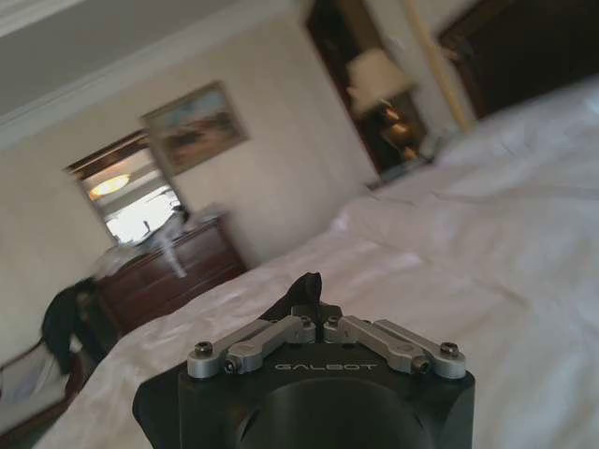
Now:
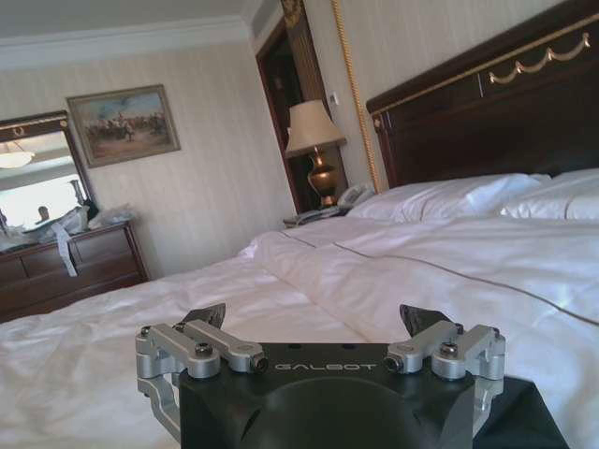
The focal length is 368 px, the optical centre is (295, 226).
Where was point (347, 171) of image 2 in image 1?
[424, 116]
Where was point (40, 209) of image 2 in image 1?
[143, 222]
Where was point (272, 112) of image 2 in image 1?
[330, 76]
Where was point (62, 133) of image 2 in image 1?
[145, 150]
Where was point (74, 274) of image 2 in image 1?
[183, 275]
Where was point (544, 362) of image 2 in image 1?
out of view
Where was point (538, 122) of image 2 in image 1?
out of view
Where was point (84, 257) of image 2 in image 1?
[188, 258]
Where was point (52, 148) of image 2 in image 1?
[142, 165]
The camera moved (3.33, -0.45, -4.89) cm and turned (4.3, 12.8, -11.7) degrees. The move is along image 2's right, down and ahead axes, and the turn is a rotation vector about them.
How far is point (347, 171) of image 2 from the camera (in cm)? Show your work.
Match in image 1: (424, 116)
Lens distortion: small
Corrected for the turn = (424, 116) rotated by (-4.3, -12.8, 11.7) degrees = (351, 169)
Disparity in x = 351 - 347 = 4 px, too small to triangulate
Depth by eye ~ 268.6 cm
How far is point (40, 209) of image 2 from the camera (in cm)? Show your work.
Match in image 1: (143, 222)
Lens distortion: small
Corrected for the turn = (143, 222) rotated by (-4.3, -12.8, 11.7) degrees = (38, 207)
Disparity in x = 38 - 40 = -2 px, too small to triangulate
Depth by eye ~ 302.8 cm
